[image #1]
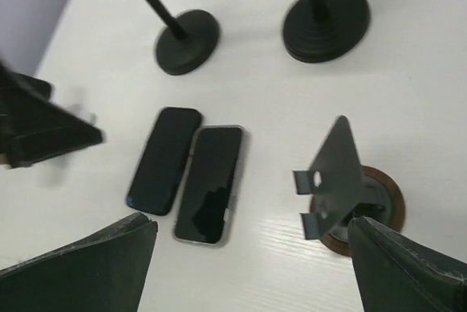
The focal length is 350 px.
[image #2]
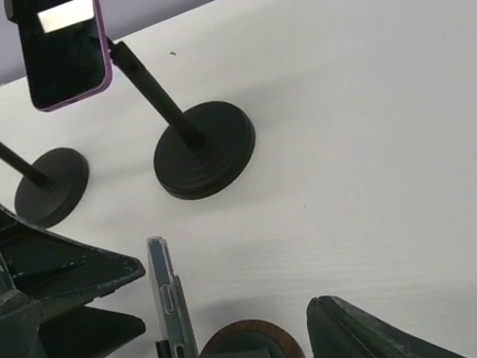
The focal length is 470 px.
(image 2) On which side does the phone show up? Left.
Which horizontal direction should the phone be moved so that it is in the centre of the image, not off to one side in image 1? Right.
